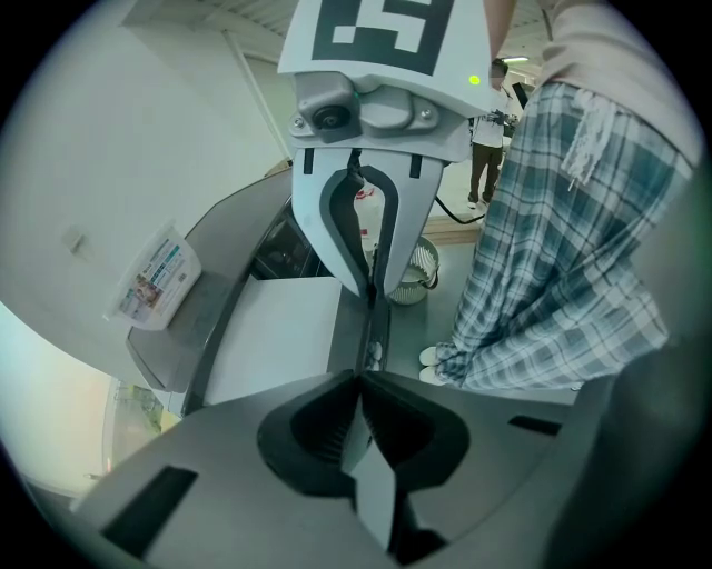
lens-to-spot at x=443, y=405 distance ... 57 millimetres
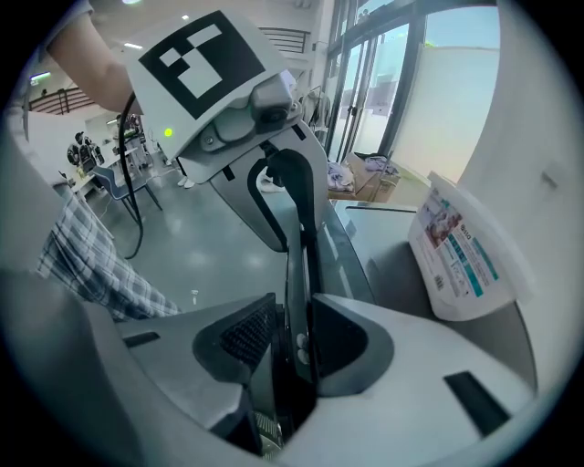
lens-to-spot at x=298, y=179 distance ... 133 millimetres
